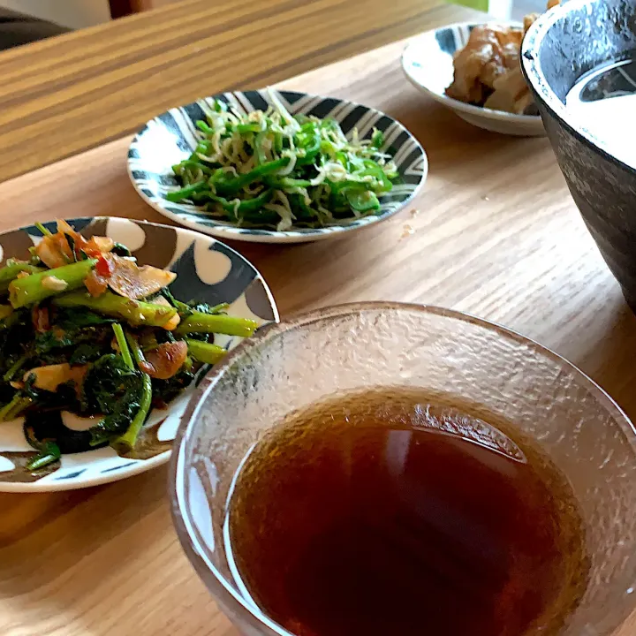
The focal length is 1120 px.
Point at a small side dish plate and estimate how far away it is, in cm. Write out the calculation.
Pixel: (183, 140)
Endpoints: (127, 164), (424, 159)
Span in the image = √((424 − 127)² + (164 − 159)²) = 297 px
Physical span ≈ 12.3 cm
Distance from the camera = focal length × physical span ÷ span in the image = 1120 × 12.3 ÷ 297 = 46.4 cm
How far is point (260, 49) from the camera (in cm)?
58.2
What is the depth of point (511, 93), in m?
0.49
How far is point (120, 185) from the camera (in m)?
0.46
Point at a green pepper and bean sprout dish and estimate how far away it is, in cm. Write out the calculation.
Pixel: (282, 170)
Endpoints: (176, 164), (397, 177)
Span in the image = √((397 − 176)² + (177 − 164)²) = 221 px
Physical span ≈ 9.0 cm
Distance from the camera = focal length × physical span ÷ span in the image = 1120 × 9.0 ÷ 221 = 45.6 cm
